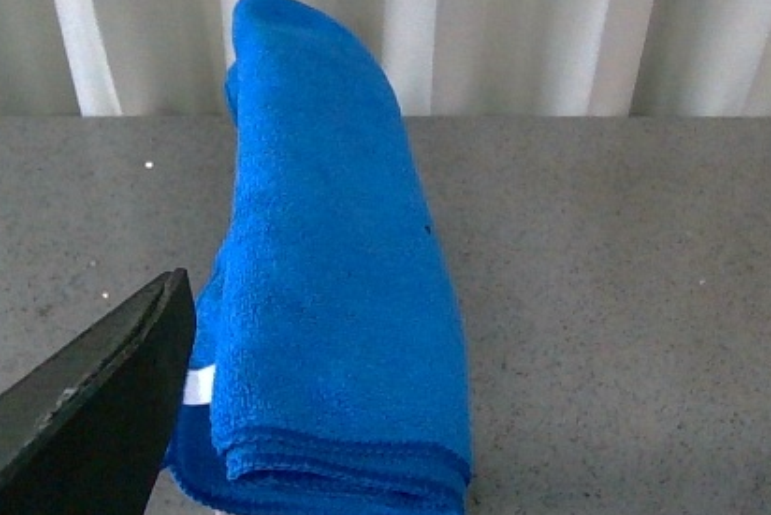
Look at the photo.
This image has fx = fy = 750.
To be in line with the towel seen at (330,285), the fingertips should slide 4.7 centimeters left.
